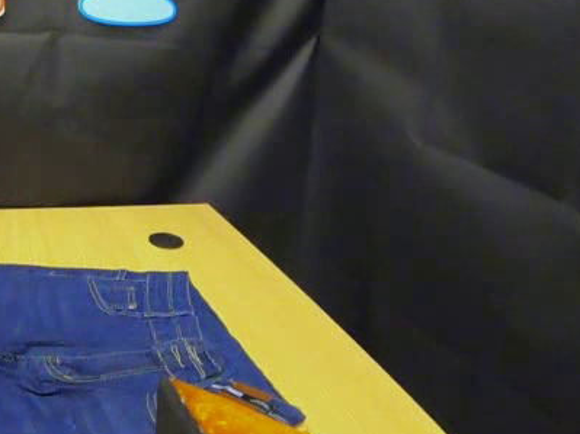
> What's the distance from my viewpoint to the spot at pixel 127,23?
74.1cm
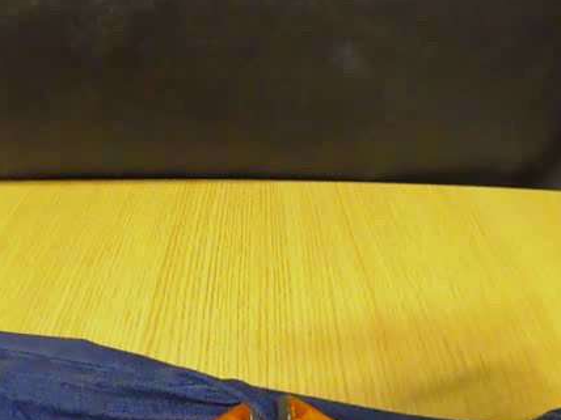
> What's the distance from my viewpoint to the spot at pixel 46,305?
22.7cm
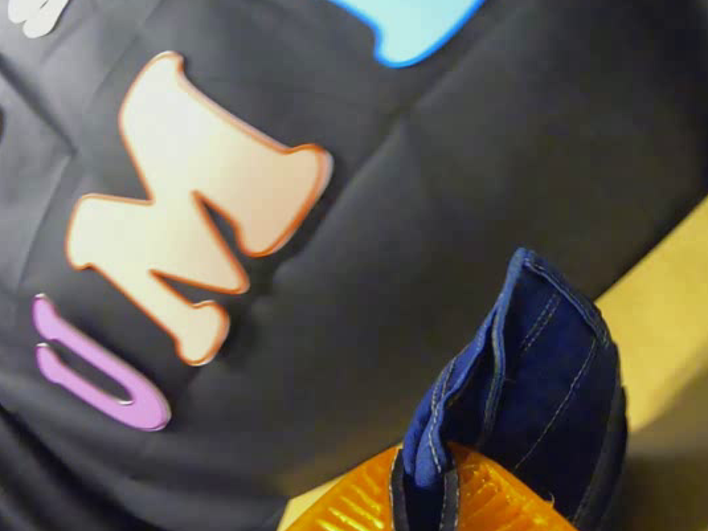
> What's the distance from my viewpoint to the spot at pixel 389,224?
48.3cm
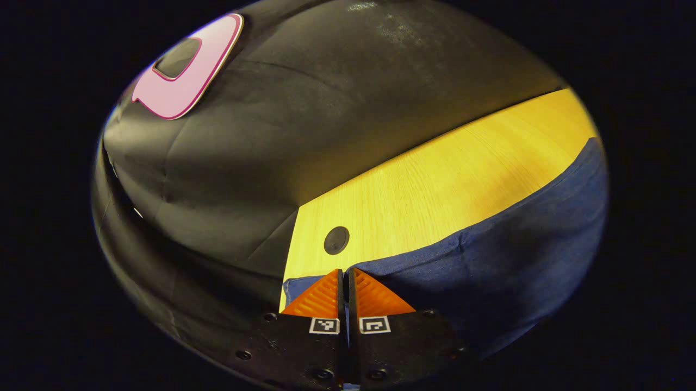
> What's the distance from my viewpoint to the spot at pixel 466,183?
17.4cm
